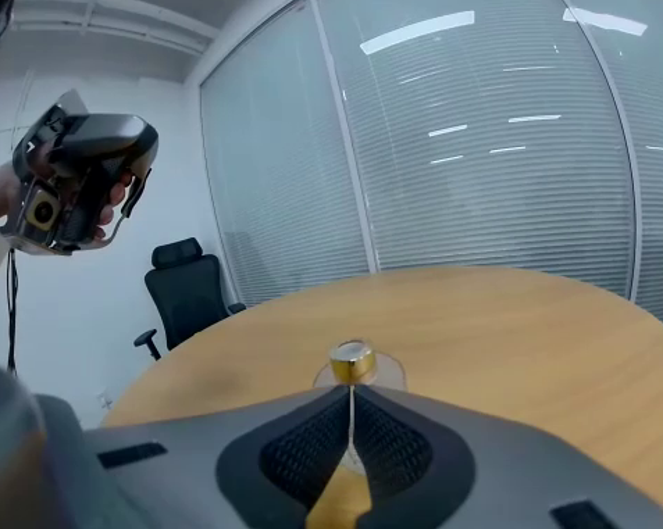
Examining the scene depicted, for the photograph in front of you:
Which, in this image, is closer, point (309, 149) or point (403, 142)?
point (403, 142)

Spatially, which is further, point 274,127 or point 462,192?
point 274,127

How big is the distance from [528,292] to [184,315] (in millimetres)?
1674

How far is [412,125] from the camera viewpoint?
0.683m

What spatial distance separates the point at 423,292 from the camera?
48.4 centimetres

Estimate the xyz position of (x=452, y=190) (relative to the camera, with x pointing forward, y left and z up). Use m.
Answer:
(0.666, -0.429, 0.272)

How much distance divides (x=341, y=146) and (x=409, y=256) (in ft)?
1.797

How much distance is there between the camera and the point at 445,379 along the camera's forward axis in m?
0.186

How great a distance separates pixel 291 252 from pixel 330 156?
515mm

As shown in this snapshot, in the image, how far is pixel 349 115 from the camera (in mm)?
792

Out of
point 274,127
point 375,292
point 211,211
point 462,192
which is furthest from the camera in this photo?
point 211,211

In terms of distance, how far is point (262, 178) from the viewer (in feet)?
3.633

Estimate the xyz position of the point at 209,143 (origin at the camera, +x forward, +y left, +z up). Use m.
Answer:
(1.293, 0.871, 0.859)

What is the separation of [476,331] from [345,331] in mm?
223

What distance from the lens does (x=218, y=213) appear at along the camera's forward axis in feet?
4.511

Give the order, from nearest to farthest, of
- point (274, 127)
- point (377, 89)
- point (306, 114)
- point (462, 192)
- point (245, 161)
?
point (462, 192)
point (377, 89)
point (306, 114)
point (274, 127)
point (245, 161)

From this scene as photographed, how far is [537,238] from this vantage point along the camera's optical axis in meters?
0.535

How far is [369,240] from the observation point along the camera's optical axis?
2.849ft

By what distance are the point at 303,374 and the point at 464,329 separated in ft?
0.806

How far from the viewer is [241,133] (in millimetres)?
1122

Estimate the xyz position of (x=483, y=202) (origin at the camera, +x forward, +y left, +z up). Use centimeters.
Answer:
(61.8, -52.5, 22.9)

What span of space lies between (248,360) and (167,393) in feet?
0.483

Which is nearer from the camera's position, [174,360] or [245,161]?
[174,360]
